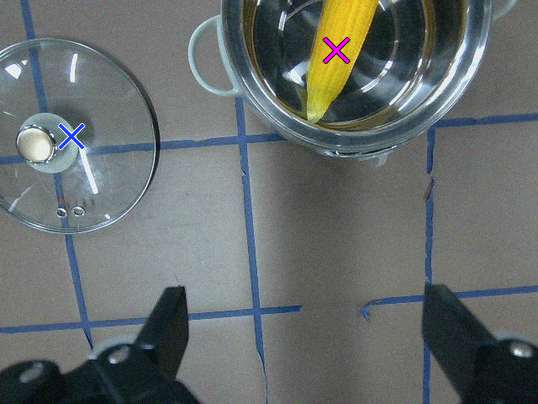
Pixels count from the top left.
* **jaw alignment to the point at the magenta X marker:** Right 0.043 m; up 0.136 m
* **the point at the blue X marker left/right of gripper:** Left
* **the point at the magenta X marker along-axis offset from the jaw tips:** 0.266 m
